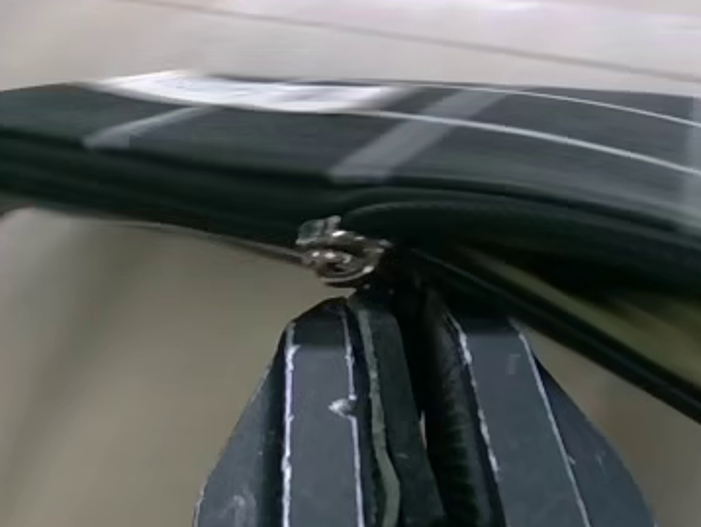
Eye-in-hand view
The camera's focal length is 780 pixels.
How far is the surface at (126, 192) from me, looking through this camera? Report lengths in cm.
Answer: 10.7
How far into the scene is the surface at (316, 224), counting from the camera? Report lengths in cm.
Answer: 9.1
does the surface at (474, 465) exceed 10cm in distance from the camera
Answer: no
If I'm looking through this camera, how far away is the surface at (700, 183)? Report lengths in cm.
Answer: 8.8
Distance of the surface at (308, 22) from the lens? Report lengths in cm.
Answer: 24.6
